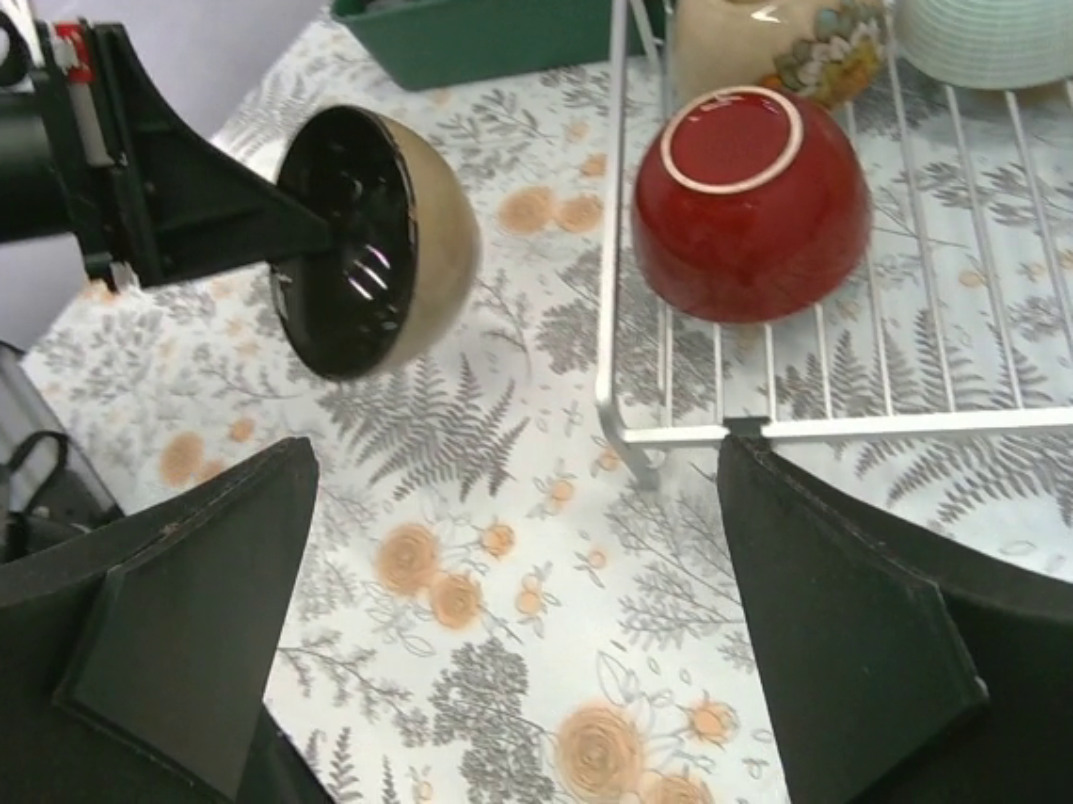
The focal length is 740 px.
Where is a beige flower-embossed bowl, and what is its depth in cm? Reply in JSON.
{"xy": [782, 8], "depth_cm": 35.0}
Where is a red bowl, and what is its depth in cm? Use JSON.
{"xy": [753, 215], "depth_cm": 30.8}
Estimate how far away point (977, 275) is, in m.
0.36
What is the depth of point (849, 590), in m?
0.09
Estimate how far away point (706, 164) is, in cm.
31.9
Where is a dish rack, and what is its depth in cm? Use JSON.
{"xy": [816, 375], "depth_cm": 37.1}
